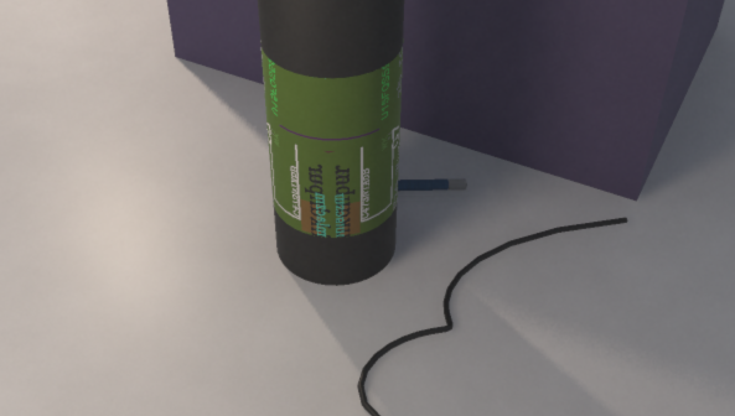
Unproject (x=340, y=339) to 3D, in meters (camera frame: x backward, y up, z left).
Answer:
(-0.548, -0.076, 0.016)

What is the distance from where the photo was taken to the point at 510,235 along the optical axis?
0.615 metres

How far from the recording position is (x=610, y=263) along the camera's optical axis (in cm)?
59.6

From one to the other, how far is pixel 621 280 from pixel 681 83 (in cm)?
17.0

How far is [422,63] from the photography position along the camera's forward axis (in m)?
0.658

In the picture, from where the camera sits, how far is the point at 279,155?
0.532m

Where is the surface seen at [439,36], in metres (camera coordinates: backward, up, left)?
(-0.638, 0.115, -0.048)

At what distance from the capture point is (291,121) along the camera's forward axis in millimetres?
507

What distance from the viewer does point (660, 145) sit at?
0.670 metres

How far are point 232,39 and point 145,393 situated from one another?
31.1cm

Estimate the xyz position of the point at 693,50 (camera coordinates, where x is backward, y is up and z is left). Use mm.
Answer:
(-674, 113, -233)

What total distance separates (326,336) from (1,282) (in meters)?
0.201

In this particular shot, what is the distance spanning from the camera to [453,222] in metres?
0.624

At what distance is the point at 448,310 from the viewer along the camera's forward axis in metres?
0.561

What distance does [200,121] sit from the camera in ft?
2.315

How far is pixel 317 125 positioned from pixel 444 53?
0.174m
